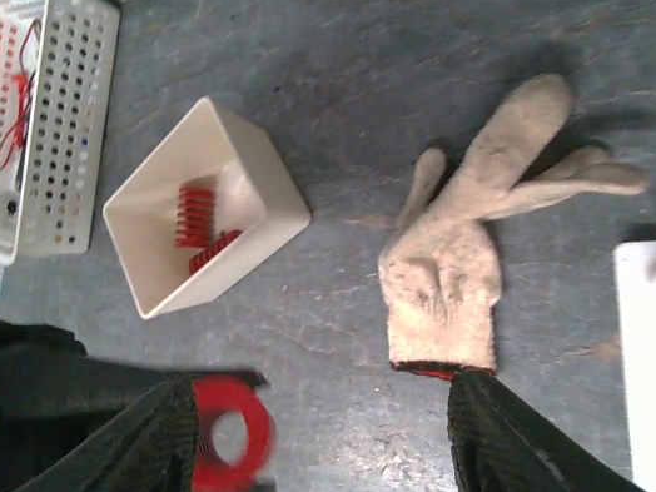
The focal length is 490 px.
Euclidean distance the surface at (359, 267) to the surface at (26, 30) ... 21.6 in
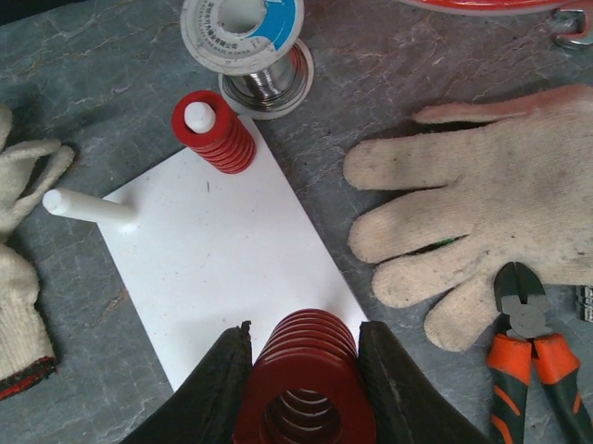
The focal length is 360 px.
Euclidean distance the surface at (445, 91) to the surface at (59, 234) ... 10.8 in
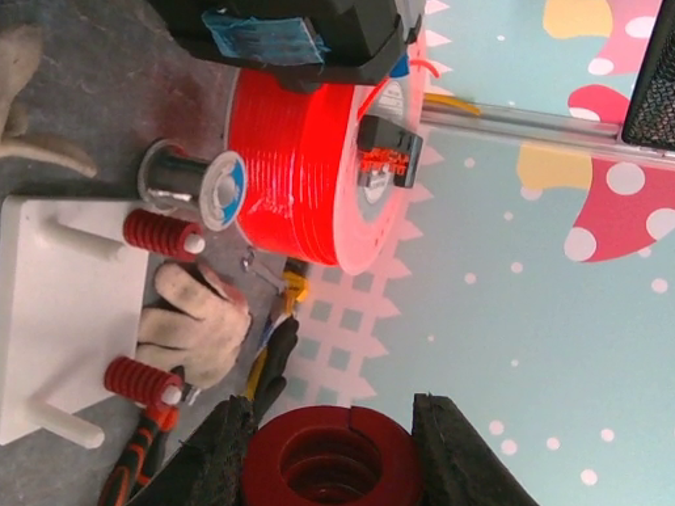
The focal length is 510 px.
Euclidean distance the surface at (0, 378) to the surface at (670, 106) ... 19.6 in
